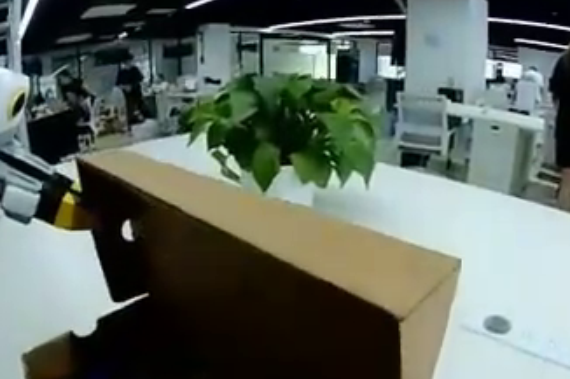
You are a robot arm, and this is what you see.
Between the white strip and the box, the one that comes first in depth is the box.
The z-distance from the camera to the potted green plant is 61 cm.
To fit around the potted green plant, the fingers should spread 17 cm.
In the real world, the longest dimension of the potted green plant is about 36 cm.
